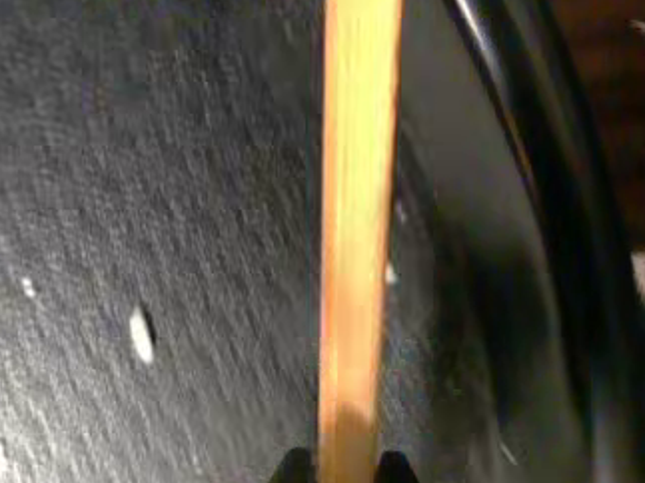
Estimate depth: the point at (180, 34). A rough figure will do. That's 9 centimetres.
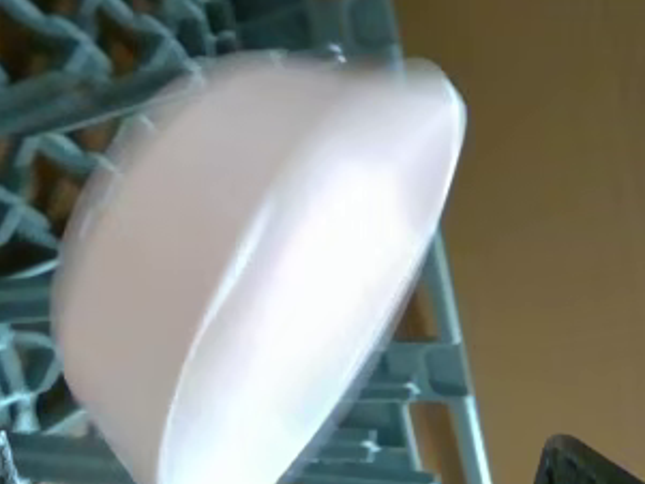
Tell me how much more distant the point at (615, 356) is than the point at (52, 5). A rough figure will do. By about 26 centimetres.
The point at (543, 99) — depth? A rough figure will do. About 48 centimetres.
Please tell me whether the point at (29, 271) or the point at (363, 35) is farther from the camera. The point at (363, 35).
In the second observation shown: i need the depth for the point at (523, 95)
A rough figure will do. Somewhere near 48 centimetres.
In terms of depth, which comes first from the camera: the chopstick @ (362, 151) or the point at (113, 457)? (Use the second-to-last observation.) The chopstick @ (362, 151) is closer.
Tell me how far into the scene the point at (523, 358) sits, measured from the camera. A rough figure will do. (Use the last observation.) Roughly 57 centimetres from the viewpoint.
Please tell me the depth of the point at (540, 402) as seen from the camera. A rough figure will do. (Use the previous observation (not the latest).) Close to 9 centimetres.
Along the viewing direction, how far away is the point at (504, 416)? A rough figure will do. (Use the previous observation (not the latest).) That's 10 centimetres.
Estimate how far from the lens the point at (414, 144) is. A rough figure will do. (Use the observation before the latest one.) Depth: 9 centimetres.
